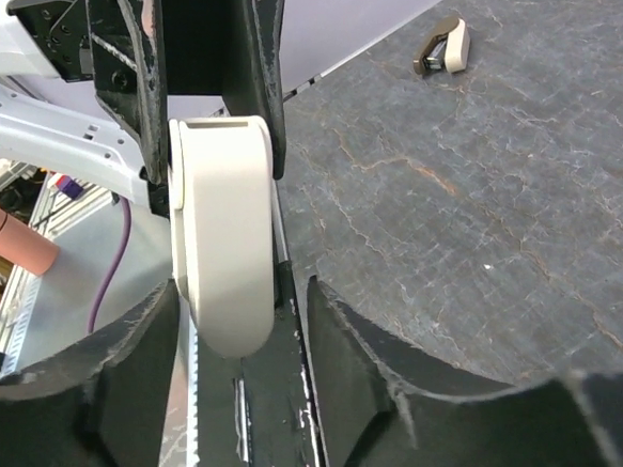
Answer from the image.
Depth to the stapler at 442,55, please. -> Looks like 18.9 in.
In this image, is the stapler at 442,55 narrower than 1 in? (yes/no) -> No.
